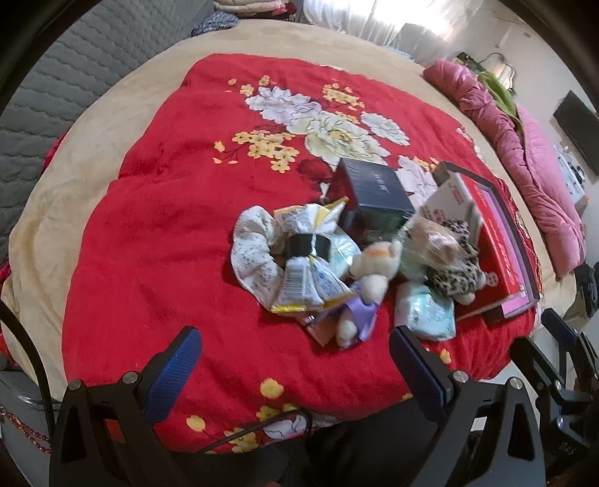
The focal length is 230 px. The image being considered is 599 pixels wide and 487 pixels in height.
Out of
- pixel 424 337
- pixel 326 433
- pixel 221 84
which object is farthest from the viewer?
pixel 221 84

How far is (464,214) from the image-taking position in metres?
0.235

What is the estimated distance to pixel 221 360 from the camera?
17.4 centimetres

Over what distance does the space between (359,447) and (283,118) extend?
509mm

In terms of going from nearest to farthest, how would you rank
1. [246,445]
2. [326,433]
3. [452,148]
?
[246,445] → [326,433] → [452,148]

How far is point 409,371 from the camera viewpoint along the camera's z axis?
8.7 centimetres

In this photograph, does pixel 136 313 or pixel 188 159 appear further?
pixel 188 159

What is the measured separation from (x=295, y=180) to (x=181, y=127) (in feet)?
0.650

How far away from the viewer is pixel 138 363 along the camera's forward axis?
0.155 m

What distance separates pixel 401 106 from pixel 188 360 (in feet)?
2.255

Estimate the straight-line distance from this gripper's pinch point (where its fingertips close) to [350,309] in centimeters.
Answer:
5.6

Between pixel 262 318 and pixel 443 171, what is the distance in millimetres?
401

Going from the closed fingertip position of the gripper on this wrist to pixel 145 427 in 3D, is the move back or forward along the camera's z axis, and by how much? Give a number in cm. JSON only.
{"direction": "back", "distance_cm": 8.8}

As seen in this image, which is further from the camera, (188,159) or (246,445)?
(188,159)

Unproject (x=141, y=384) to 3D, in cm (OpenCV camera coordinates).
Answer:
(-5.7, 4.5, 6.1)

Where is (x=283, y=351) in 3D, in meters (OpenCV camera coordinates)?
(-0.012, 0.077, 0.189)

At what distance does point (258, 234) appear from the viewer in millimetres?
214

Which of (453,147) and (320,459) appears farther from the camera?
(453,147)

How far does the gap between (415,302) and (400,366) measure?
0.416 ft

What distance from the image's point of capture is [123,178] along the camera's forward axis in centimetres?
23.1

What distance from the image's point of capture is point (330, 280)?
17.9 centimetres

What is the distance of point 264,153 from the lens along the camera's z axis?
287mm

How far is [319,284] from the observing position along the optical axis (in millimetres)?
179

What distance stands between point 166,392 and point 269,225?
174mm

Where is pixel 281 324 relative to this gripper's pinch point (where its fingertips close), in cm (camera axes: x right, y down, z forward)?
(-1.4, 2.1, 6.9)

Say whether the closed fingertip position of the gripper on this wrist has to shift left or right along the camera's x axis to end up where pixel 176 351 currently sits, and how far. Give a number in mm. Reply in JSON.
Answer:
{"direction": "left", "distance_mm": 52}

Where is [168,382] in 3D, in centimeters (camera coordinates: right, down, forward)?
(-5.2, 4.9, 7.3)
